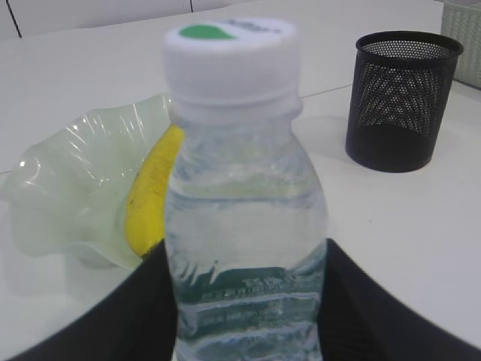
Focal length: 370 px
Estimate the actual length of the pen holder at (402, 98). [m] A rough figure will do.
approx. 0.13 m
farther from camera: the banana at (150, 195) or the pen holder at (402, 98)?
the pen holder
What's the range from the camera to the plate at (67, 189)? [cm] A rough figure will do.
approx. 30 cm
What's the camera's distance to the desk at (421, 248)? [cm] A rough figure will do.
approx. 26 cm
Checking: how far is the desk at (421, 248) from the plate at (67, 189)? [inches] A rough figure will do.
approx. 11 in
